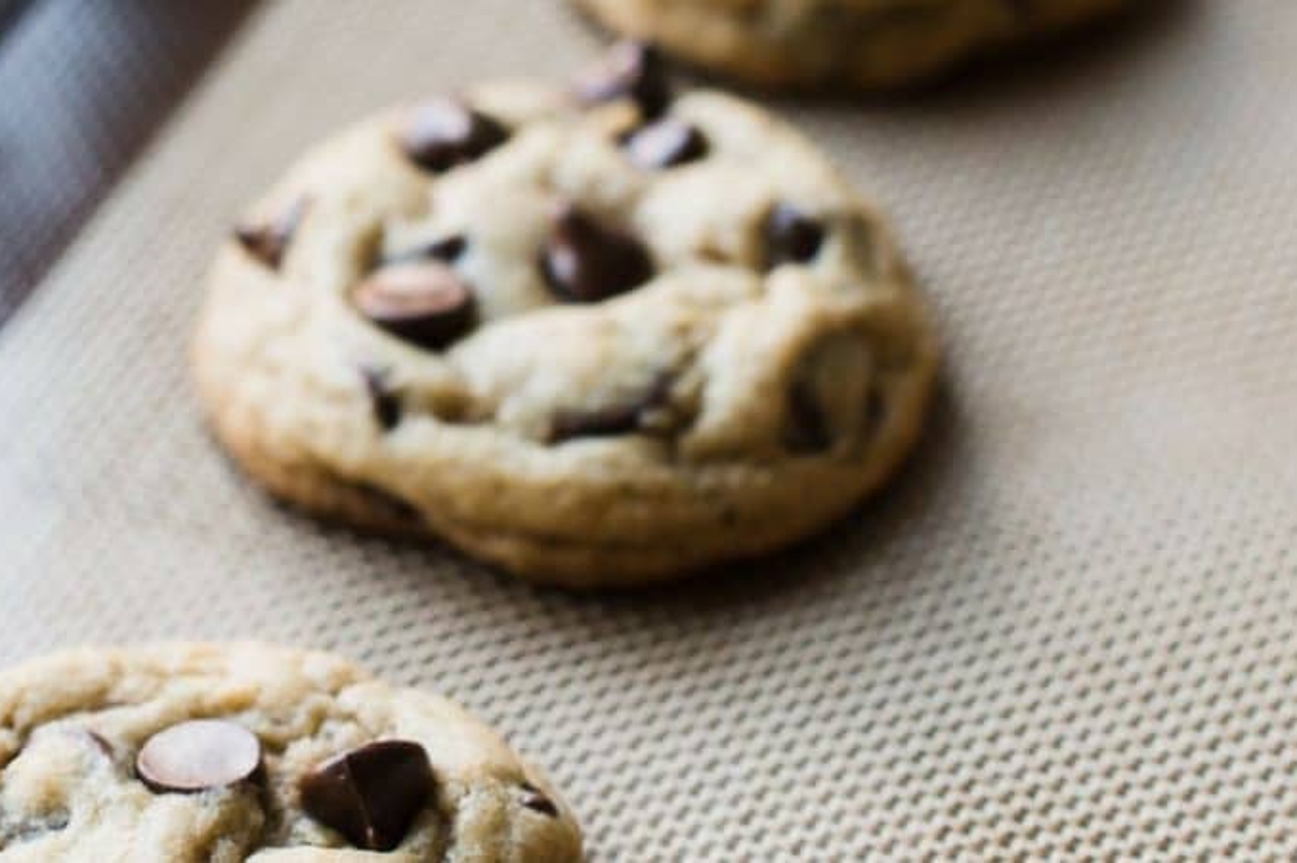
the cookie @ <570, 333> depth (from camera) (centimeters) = 36.2
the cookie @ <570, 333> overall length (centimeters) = 7.3
